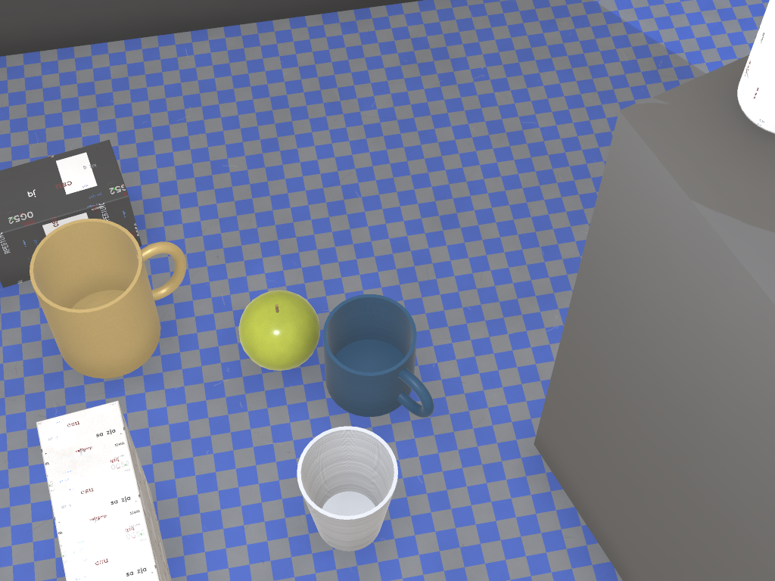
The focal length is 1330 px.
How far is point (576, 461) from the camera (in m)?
1.059
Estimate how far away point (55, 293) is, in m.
1.156
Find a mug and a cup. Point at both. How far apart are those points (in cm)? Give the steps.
Mug: at (94, 280), depth ~ 118.9 cm
Cup: at (347, 485), depth ~ 110.0 cm
Difference across the image ~ 28.6 cm
Depth difference = 118.9 - 110.0 = 8.9 cm
Straight-line distance = sqrt(difference across the image**2 + depth difference**2) = sqrt(28.6**2 + 8.9**2) = 30.0 cm
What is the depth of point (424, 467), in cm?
112.5
